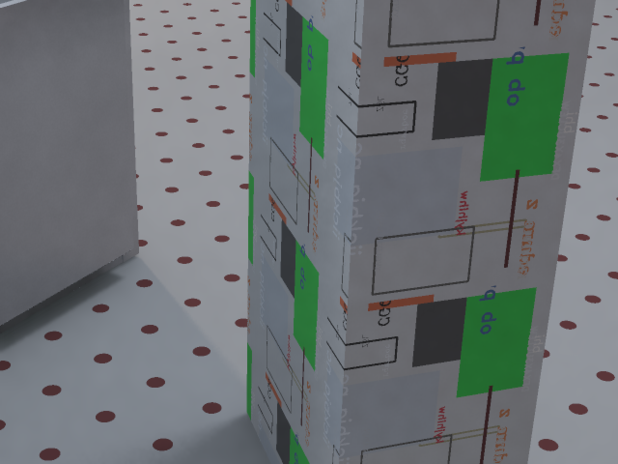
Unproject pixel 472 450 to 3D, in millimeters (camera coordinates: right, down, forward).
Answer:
(48, 64, 332)

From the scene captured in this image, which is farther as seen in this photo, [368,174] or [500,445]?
[500,445]

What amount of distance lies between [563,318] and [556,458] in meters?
0.099

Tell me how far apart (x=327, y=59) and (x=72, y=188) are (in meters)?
0.197

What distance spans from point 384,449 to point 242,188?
0.968 ft

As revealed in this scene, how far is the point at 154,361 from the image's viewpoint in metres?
0.450

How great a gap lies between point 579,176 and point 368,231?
366mm

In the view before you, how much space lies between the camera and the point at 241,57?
0.792 m

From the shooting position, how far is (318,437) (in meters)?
0.335

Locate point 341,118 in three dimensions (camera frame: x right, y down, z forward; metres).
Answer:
(0.008, -0.028, 0.284)

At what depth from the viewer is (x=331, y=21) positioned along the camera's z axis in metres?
0.282

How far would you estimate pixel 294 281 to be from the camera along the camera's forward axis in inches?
13.38

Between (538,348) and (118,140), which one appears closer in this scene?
(538,348)

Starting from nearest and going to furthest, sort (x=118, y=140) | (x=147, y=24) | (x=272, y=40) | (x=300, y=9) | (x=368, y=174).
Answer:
(x=368, y=174) → (x=300, y=9) → (x=272, y=40) → (x=118, y=140) → (x=147, y=24)

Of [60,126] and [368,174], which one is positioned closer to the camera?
[368,174]

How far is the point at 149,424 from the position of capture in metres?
0.413

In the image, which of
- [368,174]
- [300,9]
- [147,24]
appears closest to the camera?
[368,174]

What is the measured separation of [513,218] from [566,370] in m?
0.171

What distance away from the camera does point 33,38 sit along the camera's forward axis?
0.416 m

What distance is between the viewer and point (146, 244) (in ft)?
1.767

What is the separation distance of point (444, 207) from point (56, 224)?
212mm

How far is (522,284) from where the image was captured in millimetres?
311

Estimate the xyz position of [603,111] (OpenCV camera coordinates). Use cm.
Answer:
(18.6, -7.6, 71.9)
